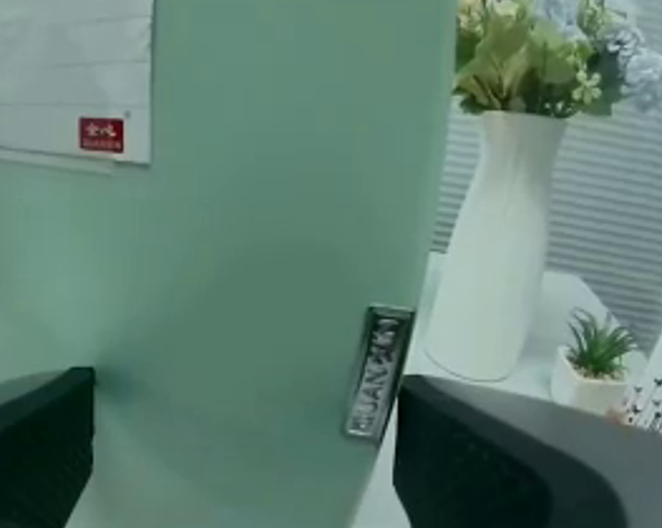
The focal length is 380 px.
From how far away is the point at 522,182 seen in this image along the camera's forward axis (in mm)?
296

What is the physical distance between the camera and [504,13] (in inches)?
9.03

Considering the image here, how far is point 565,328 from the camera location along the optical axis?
0.454 meters

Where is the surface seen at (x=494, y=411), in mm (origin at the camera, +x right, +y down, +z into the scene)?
(32, 29, 73)

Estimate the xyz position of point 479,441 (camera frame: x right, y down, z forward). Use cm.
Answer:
(2.7, 3.1, 6.6)

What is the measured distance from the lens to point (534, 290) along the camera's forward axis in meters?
0.331

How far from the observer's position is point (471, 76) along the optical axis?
27.3 centimetres

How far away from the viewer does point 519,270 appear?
0.318 m

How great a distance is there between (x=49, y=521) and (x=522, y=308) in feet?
1.144

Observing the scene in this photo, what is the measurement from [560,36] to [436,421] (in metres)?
0.264

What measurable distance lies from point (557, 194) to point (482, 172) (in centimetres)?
57.1

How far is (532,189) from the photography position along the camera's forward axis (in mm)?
297

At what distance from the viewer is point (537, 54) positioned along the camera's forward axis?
0.788ft

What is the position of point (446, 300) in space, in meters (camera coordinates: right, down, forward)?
(0.107, 0.035, 0.360)

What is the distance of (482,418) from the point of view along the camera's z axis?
71 mm
